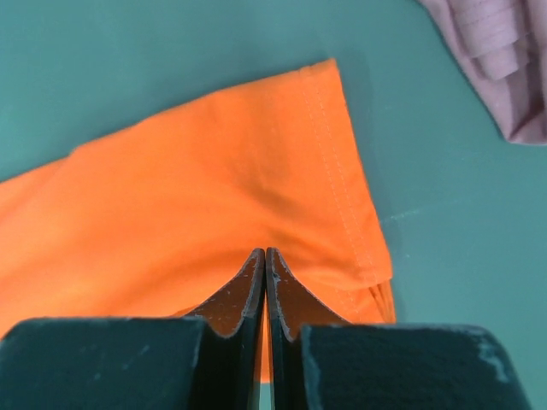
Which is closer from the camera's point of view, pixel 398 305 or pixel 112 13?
pixel 112 13

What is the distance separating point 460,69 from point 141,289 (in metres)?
0.21

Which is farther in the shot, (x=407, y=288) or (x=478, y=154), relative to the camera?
(x=407, y=288)

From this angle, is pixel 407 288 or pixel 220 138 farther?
pixel 407 288

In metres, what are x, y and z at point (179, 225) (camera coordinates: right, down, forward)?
(-0.055, 0.010, 0.193)

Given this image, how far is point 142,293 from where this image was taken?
0.664 feet

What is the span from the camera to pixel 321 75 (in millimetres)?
156

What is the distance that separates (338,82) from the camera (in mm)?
156

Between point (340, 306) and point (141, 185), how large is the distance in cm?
13.4

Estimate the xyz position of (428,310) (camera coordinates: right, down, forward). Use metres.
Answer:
(0.094, 0.062, 0.201)

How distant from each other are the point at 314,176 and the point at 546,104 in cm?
10.7

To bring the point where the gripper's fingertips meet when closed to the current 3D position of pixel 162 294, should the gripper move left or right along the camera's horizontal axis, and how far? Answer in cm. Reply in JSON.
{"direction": "left", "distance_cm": 6.2}

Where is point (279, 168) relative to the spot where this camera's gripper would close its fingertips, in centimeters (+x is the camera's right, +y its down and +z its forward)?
(0.7, -4.1, 2.6)

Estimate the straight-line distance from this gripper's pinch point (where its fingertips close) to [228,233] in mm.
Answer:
47

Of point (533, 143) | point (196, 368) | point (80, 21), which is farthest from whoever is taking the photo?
point (80, 21)

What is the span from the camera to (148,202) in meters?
0.19

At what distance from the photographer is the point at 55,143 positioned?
0.642 ft

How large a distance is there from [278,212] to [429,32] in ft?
0.38

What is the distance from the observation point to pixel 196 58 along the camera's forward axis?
17.5cm

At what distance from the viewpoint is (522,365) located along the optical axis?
205 millimetres

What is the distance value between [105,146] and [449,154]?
0.615ft

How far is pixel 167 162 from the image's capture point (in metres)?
0.18

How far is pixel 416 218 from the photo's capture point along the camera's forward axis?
18.7cm

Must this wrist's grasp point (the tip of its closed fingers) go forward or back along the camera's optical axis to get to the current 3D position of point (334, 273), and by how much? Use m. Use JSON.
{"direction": "forward", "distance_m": 0.034}

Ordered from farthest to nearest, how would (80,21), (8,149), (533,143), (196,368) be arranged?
1. (8,149)
2. (80,21)
3. (533,143)
4. (196,368)

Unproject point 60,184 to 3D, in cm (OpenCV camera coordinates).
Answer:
(-12.9, -1.4, 20.0)

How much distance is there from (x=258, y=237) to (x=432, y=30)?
0.451 feet
